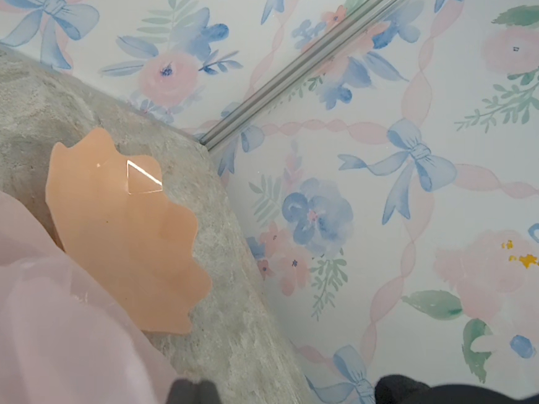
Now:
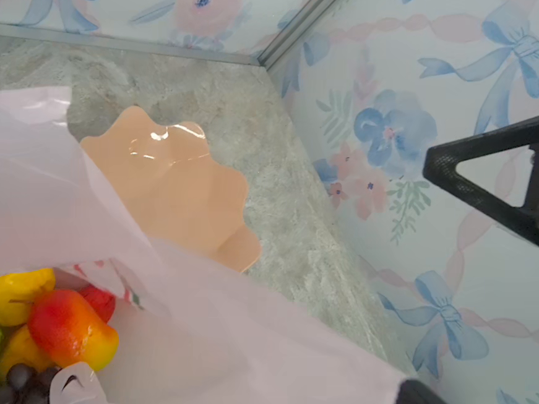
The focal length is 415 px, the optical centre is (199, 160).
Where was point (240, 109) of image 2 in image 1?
[186, 174]
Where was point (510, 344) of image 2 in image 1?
out of view
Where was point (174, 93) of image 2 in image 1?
[131, 142]
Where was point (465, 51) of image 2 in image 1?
[375, 151]
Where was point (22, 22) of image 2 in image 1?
[3, 40]
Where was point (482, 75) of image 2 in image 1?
[388, 171]
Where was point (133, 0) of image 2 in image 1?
[109, 51]
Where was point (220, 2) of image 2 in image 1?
[180, 76]
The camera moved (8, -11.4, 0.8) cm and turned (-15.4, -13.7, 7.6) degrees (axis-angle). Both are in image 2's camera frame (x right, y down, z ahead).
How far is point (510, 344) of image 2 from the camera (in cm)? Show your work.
In image 1: out of view, so can't triangulate
Estimated depth: about 64.6 cm
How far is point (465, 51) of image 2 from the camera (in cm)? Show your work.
In image 1: (375, 151)
Lens distortion: small, but non-square pixels can throw off triangulation
Estimated depth: about 66.7 cm
